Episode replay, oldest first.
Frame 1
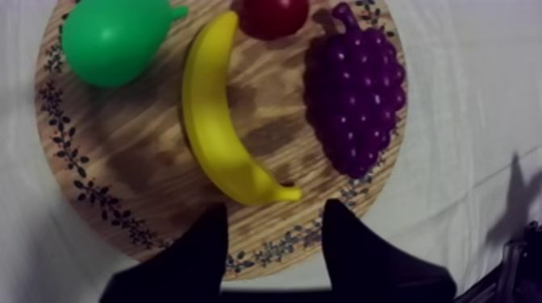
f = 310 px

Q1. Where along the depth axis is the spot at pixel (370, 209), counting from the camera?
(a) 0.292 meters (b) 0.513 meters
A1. (a) 0.292 meters

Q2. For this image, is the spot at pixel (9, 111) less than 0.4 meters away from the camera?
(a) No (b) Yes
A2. (b) Yes

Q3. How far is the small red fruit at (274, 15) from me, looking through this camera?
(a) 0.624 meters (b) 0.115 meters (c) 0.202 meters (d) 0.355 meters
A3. (c) 0.202 meters

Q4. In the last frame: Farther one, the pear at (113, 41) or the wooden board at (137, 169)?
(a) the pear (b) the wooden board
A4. (b) the wooden board

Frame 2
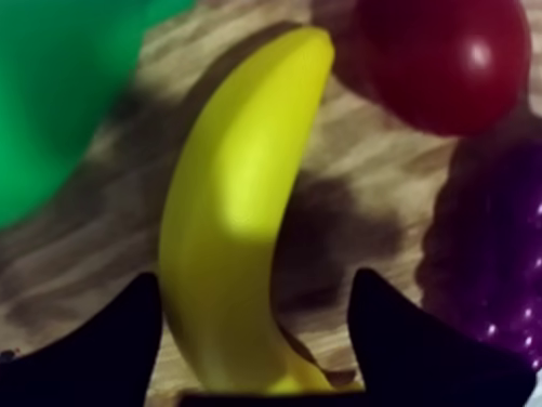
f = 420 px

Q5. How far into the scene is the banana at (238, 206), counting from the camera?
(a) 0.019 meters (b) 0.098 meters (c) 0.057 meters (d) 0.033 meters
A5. (b) 0.098 meters

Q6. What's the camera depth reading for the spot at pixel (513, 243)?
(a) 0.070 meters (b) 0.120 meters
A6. (b) 0.120 meters

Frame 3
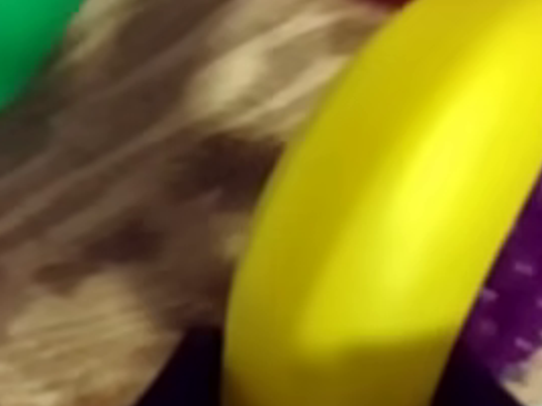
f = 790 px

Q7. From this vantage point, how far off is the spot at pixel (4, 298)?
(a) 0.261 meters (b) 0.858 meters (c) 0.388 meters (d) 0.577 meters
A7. (a) 0.261 meters

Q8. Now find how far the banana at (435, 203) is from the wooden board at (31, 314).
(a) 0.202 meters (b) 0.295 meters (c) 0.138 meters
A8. (a) 0.202 meters

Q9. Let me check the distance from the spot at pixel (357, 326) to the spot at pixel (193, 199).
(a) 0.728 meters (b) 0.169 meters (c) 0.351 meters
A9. (b) 0.169 meters

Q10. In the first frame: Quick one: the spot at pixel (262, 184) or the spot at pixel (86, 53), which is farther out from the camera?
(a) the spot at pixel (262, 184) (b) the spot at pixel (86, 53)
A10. (a) the spot at pixel (262, 184)

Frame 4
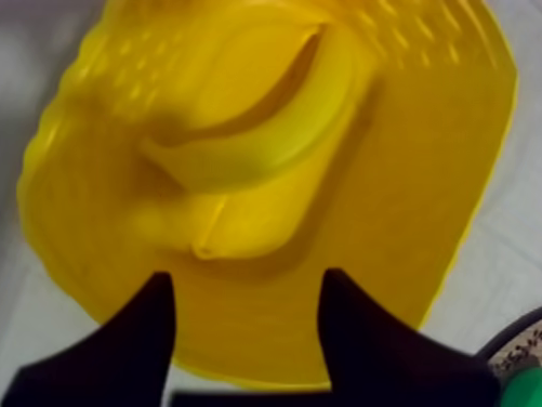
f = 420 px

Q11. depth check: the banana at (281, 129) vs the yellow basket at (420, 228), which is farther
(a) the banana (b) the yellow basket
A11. (a) the banana

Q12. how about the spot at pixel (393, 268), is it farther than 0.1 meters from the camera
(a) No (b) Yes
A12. (b) Yes

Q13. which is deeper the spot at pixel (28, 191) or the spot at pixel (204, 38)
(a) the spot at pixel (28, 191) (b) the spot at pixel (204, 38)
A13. (b) the spot at pixel (204, 38)

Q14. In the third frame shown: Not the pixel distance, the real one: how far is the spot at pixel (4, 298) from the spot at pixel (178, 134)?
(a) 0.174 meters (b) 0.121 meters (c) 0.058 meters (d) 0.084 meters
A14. (d) 0.084 meters

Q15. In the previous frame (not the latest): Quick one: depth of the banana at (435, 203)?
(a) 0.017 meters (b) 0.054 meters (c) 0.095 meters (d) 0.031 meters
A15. (c) 0.095 meters

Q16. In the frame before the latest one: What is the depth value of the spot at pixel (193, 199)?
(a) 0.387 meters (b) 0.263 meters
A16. (b) 0.263 meters

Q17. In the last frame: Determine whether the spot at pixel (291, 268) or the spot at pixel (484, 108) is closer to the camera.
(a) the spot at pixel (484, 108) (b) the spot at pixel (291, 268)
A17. (a) the spot at pixel (484, 108)

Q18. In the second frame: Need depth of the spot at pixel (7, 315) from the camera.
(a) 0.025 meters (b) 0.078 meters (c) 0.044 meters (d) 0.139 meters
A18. (d) 0.139 meters

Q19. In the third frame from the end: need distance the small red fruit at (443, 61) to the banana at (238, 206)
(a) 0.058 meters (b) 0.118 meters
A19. (a) 0.058 meters

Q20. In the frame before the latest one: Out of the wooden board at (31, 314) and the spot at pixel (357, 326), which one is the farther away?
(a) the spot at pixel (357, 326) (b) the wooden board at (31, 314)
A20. (b) the wooden board at (31, 314)

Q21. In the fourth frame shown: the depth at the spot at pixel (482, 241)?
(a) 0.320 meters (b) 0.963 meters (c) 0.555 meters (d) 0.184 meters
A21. (a) 0.320 meters

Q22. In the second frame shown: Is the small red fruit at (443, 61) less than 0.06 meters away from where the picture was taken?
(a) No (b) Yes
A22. (a) No

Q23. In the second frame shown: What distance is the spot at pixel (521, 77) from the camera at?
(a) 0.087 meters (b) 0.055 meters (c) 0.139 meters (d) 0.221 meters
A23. (a) 0.087 meters

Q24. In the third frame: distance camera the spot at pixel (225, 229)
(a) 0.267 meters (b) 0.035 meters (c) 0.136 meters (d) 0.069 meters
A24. (a) 0.267 meters

